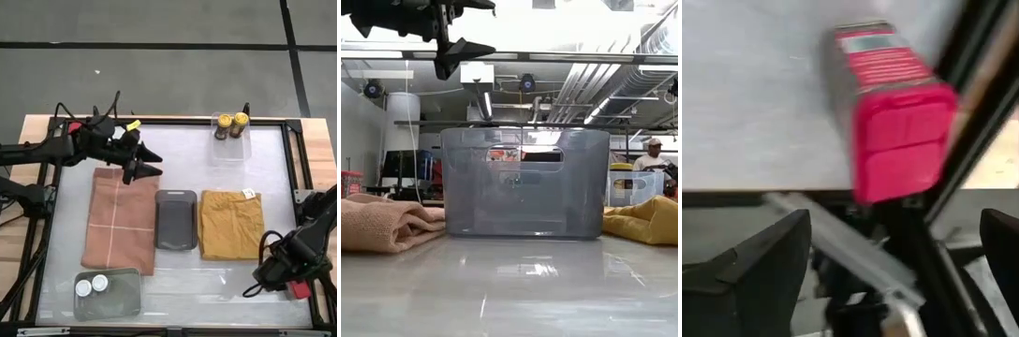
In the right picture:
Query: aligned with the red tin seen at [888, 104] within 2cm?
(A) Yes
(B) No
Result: B
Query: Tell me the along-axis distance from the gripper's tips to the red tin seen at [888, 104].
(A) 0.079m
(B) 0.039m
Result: B
